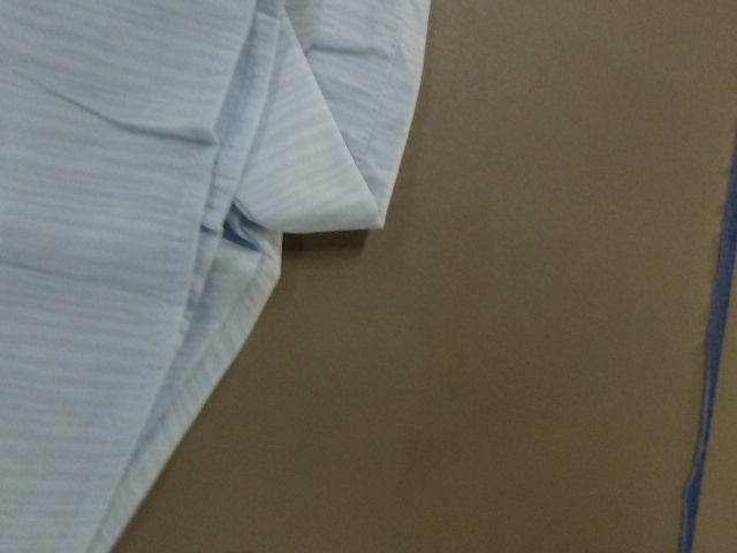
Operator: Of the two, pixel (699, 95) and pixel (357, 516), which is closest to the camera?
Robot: Pixel (357, 516)
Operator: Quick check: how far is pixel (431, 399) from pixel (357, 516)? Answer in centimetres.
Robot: 5.0 cm
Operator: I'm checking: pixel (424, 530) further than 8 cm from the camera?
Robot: Yes
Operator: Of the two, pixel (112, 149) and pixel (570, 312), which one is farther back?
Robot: Pixel (570, 312)
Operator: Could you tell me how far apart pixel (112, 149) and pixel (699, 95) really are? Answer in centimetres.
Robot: 25.1 cm
